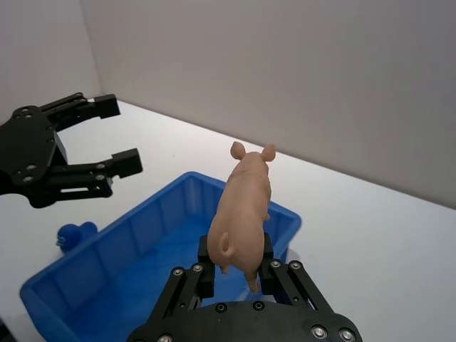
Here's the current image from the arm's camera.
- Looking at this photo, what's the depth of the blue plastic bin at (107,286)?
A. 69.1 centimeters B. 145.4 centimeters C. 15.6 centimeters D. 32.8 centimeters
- D.
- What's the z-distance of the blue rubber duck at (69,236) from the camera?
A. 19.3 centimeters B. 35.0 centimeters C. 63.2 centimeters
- B.
